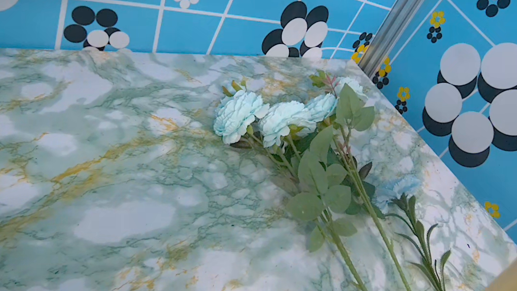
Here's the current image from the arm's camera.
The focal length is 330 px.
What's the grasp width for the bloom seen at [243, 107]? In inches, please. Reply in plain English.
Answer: 1.7 inches or so.
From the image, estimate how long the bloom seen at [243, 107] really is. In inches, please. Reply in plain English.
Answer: That's around 2.8 inches.
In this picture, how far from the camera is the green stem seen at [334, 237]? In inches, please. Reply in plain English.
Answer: Depth: 15.0 inches.
